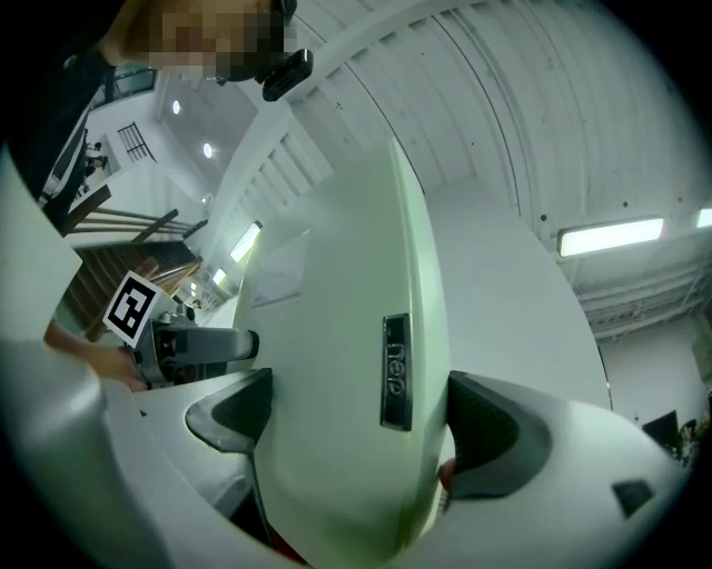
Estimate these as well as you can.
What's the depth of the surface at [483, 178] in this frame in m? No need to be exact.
About 1.1 metres.
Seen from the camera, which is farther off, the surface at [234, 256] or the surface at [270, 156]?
The surface at [234, 256].
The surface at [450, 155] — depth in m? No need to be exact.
About 1.1 metres.
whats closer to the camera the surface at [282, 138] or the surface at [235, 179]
The surface at [282, 138].
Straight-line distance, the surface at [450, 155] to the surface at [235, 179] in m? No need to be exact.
About 2.3 metres.
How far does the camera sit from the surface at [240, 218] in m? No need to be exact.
About 2.3 metres.
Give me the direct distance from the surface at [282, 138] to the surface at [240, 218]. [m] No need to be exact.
About 1.5 metres.
